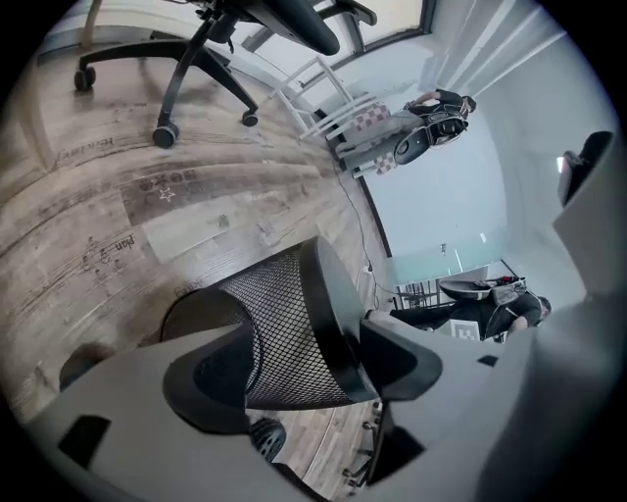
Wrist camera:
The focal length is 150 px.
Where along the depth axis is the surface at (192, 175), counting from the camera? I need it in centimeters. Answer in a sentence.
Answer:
In this image, the depth of the surface at (192, 175) is roughly 29.6 cm.
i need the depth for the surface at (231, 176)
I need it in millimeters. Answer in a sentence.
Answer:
The camera is separated from the surface at (231, 176) by 398 mm.
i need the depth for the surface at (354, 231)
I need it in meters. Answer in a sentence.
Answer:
The estimated depth of the surface at (354, 231) from the camera is 1.273 m.
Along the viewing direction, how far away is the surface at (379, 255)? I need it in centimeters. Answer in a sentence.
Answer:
The camera is separated from the surface at (379, 255) by 204.1 cm.
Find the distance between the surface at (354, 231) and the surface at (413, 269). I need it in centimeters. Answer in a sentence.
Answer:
The surface at (354, 231) and the surface at (413, 269) are 216.1 cm apart.
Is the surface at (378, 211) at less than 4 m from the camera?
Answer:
yes
